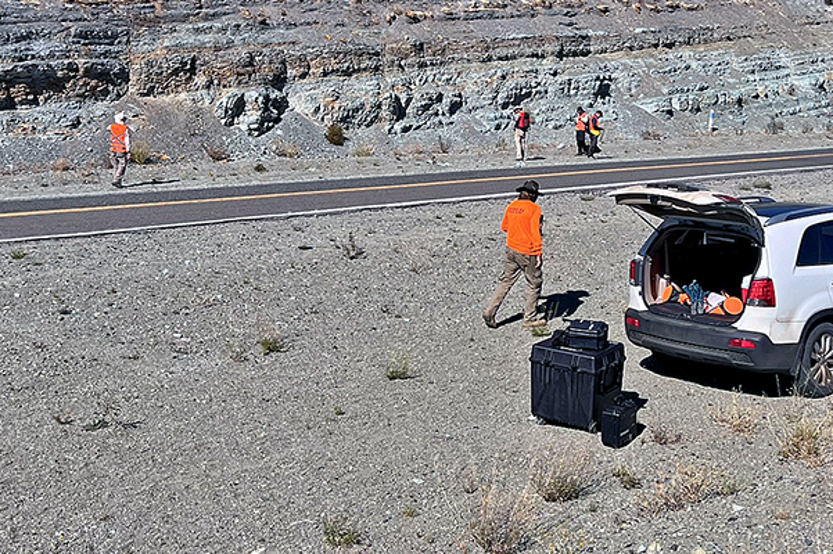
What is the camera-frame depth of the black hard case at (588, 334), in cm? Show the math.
Opposite edges: (563, 333), (607, 335)
Real span parallel to the image plane ≈ 36.6 cm
Span in pixels = sqrt((607 - 563)^2 + (335 - 333)^2) = 44 px
Focal length ≈ 920 px
Depth = focal length * real span / span in pixels = 920 * 36.6 / 44 = 765.3 cm
